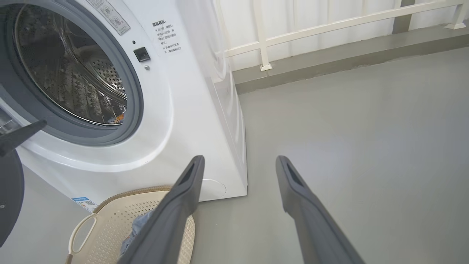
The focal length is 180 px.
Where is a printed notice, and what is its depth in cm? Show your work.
Position in the image: (168, 39)
Endpoints: (158, 40), (177, 33)
Apparent size = sqrt((177 - 158)^2 + (40 - 33)^2) = 20 px
Physical size: about 3.2 cm
Depth = focal length * physical size / apparent size = 180 * 3.2 / 20 = 28.8 cm
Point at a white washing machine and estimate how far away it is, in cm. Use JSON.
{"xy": [129, 54], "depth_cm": 30.7}
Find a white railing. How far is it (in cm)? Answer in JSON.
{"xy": [399, 11], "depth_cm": 91.3}
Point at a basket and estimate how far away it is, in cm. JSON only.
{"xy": [114, 215], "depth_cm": 51.7}
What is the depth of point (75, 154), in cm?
45.3
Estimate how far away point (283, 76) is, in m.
1.04
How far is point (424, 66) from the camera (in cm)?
84.7
